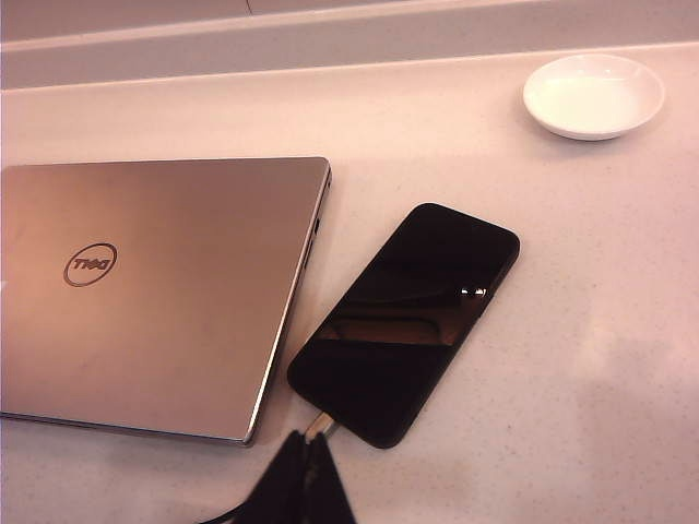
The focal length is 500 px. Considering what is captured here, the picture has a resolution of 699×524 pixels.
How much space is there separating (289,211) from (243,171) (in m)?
0.07

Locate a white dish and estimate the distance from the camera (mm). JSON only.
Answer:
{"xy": [592, 94], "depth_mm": 411}

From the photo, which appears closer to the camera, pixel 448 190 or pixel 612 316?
pixel 612 316

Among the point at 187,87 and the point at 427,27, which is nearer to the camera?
the point at 427,27

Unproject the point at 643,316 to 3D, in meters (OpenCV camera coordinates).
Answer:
(0.168, 0.033, 0.292)

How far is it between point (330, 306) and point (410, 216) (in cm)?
8.7

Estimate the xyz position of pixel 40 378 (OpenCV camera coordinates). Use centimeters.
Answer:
(-19.8, 7.4, 31.3)

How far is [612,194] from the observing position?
0.35 metres

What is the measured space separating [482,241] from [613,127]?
5.93 inches

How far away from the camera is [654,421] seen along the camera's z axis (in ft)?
0.84

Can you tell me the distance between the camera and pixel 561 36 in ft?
1.49

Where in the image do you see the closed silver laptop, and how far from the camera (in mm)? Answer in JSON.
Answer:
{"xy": [153, 296], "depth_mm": 338}

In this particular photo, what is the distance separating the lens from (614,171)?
0.36 metres

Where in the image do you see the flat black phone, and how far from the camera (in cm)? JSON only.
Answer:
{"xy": [405, 321], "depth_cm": 30.5}

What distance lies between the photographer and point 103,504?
0.28 metres

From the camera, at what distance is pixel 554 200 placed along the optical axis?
0.36 metres

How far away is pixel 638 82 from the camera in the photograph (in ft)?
1.31

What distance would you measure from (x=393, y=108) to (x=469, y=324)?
242 millimetres

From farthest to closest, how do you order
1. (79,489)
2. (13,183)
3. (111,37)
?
1. (111,37)
2. (13,183)
3. (79,489)

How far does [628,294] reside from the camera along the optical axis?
0.992ft
